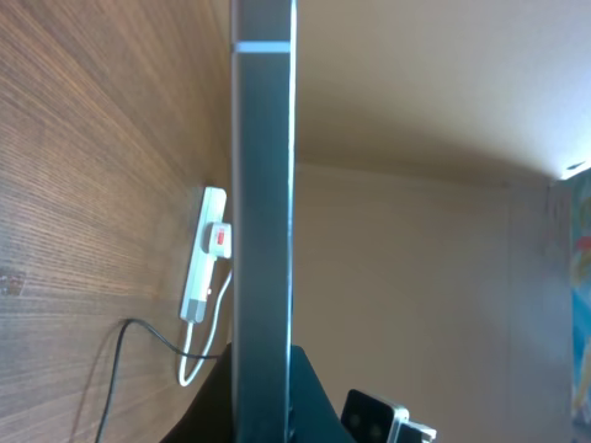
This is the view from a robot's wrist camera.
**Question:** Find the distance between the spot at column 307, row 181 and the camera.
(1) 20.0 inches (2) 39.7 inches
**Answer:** (2) 39.7 inches

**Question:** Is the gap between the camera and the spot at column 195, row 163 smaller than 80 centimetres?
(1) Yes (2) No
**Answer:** (1) Yes

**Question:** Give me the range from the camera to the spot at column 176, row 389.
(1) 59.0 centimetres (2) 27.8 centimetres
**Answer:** (1) 59.0 centimetres

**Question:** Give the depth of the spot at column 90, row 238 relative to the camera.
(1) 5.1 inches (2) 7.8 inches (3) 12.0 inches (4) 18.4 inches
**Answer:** (3) 12.0 inches

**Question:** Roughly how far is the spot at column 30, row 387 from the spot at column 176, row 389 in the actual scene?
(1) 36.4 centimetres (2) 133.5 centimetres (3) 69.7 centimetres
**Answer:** (1) 36.4 centimetres

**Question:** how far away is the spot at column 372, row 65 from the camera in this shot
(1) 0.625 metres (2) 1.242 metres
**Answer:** (1) 0.625 metres

